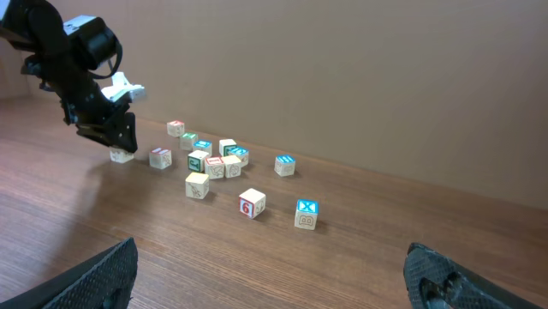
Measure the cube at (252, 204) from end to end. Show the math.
Actual size ≈ 4.4 cm
Edges: (252, 189), (252, 218)
Size in pixels = 218 - 189 = 29 px
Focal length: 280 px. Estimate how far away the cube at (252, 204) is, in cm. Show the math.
Depth = focal length * actual size / size in pixels = 280 * 4.4 / 29 = 42.5 cm
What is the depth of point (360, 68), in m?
0.546
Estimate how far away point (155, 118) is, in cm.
75.6
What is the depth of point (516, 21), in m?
0.446
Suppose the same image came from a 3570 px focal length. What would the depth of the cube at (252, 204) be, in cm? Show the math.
Depth = focal length * actual size / size in pixels = 3570 * 4.4 / 29 = 541.7 cm
